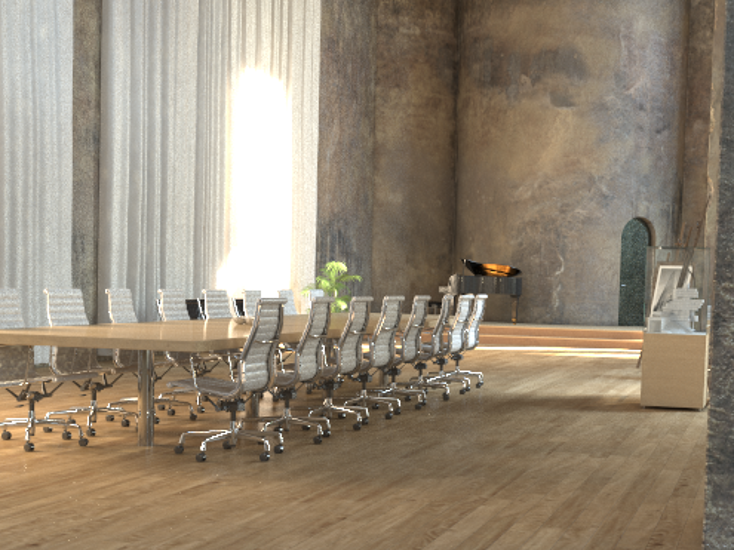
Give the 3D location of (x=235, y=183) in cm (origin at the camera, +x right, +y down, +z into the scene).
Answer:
(-203, -141, 2076)

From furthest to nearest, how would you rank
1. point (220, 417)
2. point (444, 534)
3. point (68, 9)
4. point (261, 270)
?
point (261, 270), point (68, 9), point (220, 417), point (444, 534)

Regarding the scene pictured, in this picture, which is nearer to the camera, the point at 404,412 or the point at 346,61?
the point at 404,412

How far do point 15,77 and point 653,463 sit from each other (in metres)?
9.34

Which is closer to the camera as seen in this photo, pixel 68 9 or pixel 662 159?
pixel 68 9

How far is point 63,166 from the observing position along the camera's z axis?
626 inches

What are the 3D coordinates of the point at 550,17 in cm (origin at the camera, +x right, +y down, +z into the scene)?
(377, -525, 2691)

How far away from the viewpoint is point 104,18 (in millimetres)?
17104

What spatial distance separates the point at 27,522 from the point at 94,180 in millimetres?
11325

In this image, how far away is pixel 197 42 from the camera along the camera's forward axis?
19.6 meters

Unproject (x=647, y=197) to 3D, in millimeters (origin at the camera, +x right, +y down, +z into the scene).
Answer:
(5851, -1615, 27030)

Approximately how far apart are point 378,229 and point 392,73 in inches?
131

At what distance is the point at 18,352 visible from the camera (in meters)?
8.91

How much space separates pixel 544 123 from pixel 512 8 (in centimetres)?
252

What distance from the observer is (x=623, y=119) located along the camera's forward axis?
87.9ft

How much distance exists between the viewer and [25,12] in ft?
49.8

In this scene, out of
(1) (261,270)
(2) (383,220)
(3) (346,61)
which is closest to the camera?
(1) (261,270)

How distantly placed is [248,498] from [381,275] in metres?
21.6

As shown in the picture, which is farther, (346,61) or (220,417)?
(346,61)

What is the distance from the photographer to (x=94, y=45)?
17.0 meters

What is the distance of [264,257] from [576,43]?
8838mm

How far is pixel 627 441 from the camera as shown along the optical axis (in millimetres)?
9577

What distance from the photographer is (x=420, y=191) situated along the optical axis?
28.6m
